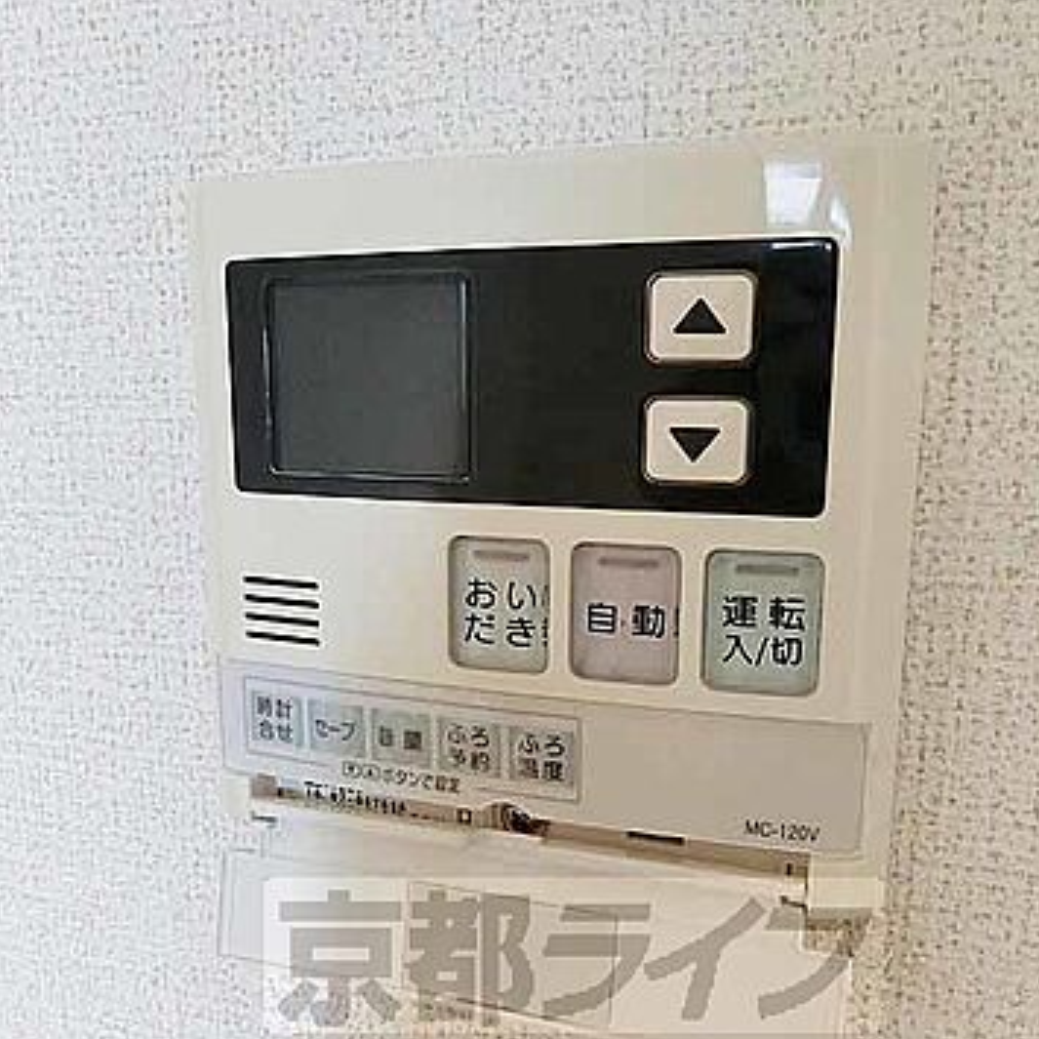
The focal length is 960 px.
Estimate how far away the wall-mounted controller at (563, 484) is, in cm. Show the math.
Edge pixels: (811, 139), (811, 916)
Real size ≈ 13.8 cm
Size in pixels = 916 − 139 = 777 px
Depth = focal length × real size ÷ size in pixels = 960 × 13.8 ÷ 777 = 17.1 cm
